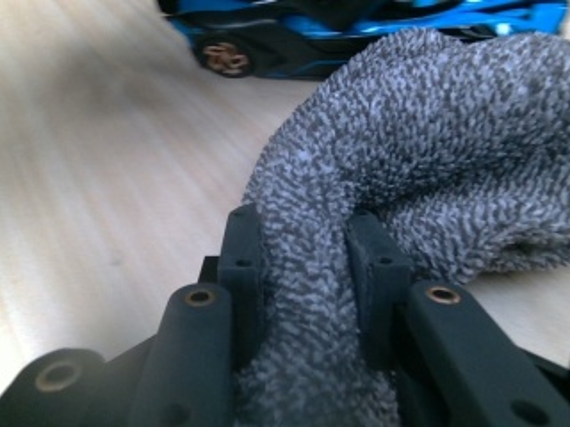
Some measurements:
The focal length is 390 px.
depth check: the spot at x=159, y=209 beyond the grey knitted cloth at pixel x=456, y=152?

yes

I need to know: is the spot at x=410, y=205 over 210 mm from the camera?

no

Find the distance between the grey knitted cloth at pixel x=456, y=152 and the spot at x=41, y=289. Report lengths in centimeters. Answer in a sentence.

The distance separating the grey knitted cloth at pixel x=456, y=152 and the spot at x=41, y=289 is roughly 14.1 cm.

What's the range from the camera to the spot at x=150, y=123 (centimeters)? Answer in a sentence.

From the viewpoint of this photo, the spot at x=150, y=123 is 16.1 cm away.

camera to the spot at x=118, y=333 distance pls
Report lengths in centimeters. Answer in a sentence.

Along the camera's viewing axis, the spot at x=118, y=333 is 12.5 cm out.

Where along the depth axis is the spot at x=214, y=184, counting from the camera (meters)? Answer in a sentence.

The spot at x=214, y=184 sits 0.144 m from the camera.

